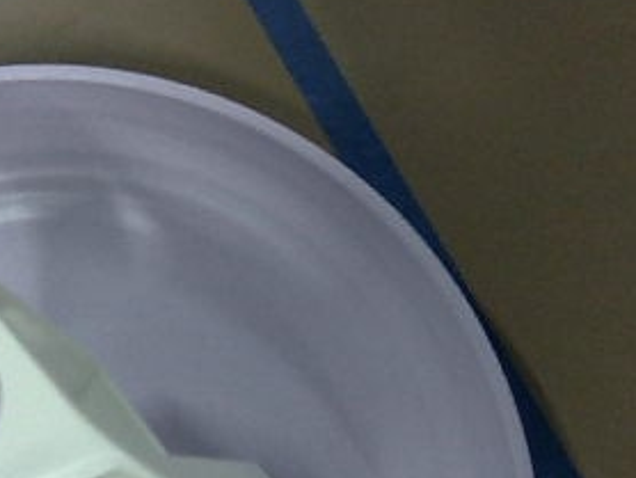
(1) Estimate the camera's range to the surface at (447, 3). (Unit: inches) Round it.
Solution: 9 inches
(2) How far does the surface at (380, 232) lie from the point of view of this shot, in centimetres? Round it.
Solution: 22 centimetres
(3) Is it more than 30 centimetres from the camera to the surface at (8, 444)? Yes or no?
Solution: No
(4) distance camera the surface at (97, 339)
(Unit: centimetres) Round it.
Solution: 23 centimetres
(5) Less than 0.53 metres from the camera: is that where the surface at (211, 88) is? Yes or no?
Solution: Yes
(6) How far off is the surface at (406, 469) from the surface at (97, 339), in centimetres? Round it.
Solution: 7 centimetres
